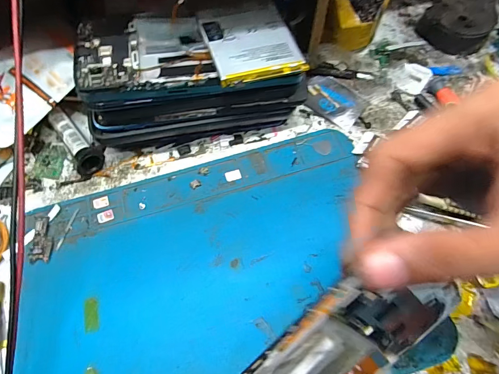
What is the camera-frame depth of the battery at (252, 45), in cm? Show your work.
Edges: (207, 51), (293, 36)
Real span parallel to the image plane ≈ 6.3 cm
Apparent span = sqrt((293 - 207)^2 + (51 - 36)^2) = 87 px
Focal length ≈ 340 px
Distance from the camera = focal length * real span / apparent span = 340 * 6.3 / 87 = 24.6 cm
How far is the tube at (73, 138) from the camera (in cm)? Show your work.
Edges: (57, 105), (96, 174)
Real span parallel to the image plane ≈ 7.0 cm
Apparent span = sqrt((96 - 57)^2 + (174 - 105)^2) = 79 px
Distance from the camera = focal length * real span / apparent span = 340 * 7.0 / 79 = 30.1 cm
